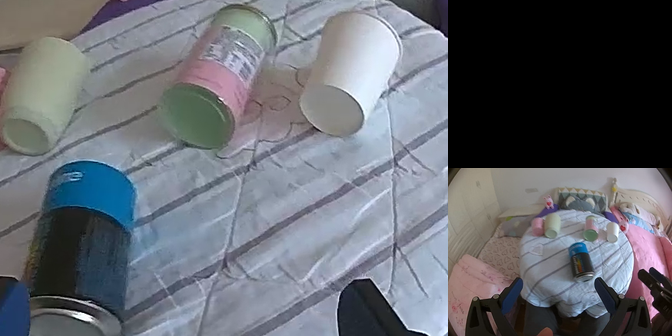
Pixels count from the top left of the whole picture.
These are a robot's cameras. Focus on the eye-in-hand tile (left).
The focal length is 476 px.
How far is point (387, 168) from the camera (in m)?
0.318
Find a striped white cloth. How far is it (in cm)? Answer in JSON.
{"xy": [345, 251], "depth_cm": 27.6}
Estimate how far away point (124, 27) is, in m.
0.606
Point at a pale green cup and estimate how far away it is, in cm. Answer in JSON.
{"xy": [43, 94], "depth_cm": 42.5}
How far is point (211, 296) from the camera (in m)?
0.280
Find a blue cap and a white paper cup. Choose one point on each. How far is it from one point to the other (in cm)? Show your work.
Blue cap: at (92, 191), depth ≈ 29.9 cm
White paper cup: at (349, 73), depth ≈ 32.8 cm
Difference in the image plane ≈ 19.8 cm
Depth difference = 32.8 − 29.9 = 2.9 cm
Straight-line distance = √(difference in the image plane² + depth difference²) = √(19.8² + 2.9²) = 20.0 cm
